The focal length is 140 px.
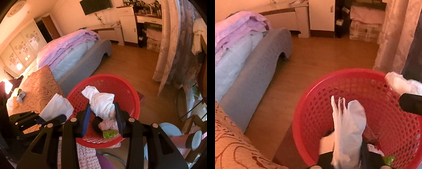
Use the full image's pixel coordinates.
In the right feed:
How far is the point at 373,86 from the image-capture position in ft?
0.825

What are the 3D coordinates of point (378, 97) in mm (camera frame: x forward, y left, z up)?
(255, -117, -23)

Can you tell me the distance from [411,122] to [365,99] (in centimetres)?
10.4

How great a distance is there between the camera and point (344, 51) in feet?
4.233

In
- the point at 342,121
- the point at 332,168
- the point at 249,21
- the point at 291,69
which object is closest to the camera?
the point at 332,168

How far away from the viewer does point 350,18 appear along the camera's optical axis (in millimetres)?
1369

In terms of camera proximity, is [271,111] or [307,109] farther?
[271,111]

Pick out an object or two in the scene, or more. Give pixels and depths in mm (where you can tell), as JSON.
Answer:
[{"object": "red mesh basket", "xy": [326, 82]}, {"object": "thin white tissue", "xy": [349, 130], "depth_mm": 98}]

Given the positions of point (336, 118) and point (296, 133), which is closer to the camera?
point (336, 118)

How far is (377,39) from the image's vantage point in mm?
1341

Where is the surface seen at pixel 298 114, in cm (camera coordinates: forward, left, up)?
(19.5, 3.0, -4.0)

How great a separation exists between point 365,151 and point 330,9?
4.693ft

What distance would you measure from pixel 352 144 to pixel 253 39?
106.5cm

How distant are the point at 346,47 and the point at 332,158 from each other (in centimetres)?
136.0

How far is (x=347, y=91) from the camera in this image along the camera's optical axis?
10.39 inches

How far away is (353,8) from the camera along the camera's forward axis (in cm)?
128.9

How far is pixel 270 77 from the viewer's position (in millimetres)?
1041

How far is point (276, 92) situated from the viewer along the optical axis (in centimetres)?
100.2
